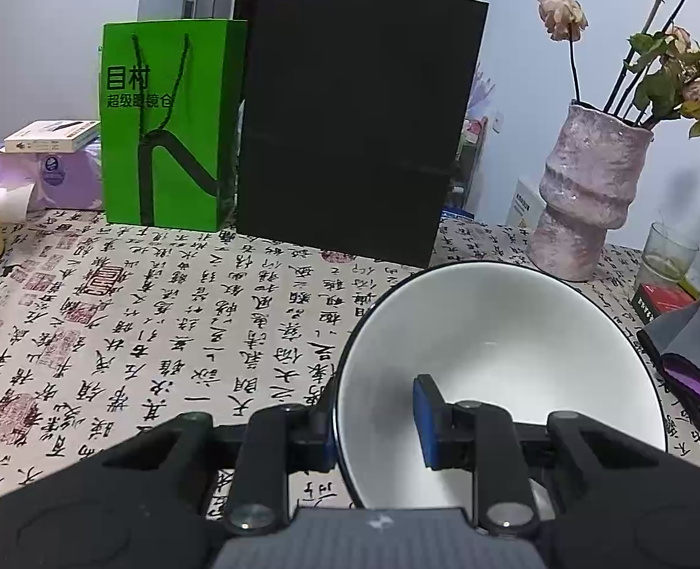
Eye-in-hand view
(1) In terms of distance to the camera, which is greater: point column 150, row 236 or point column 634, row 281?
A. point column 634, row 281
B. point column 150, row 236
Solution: A.
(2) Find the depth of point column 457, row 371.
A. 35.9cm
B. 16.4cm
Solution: B.
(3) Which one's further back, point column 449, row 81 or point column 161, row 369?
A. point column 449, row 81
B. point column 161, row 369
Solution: A.
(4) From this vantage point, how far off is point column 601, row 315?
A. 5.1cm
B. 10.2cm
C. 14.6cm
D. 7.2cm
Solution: C.
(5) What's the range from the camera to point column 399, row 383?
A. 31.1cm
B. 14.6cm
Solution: B.
